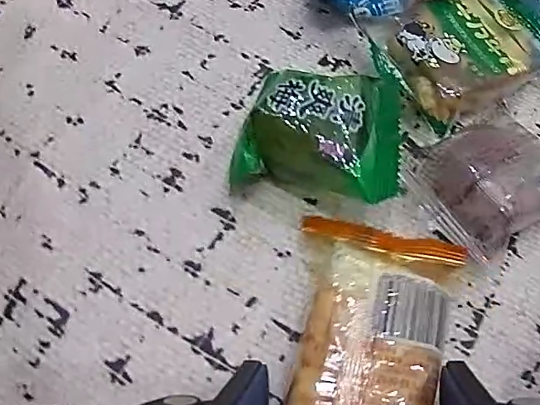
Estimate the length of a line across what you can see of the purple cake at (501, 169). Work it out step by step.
Real size ≈ 3.9 cm
Edges: (471, 125), (536, 221)
Apparent size = sqrt((536 - 471)^2 + (221 - 125)^2) = 116 px
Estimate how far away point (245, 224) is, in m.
0.19
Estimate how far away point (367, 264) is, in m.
0.16
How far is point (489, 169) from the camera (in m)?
0.19
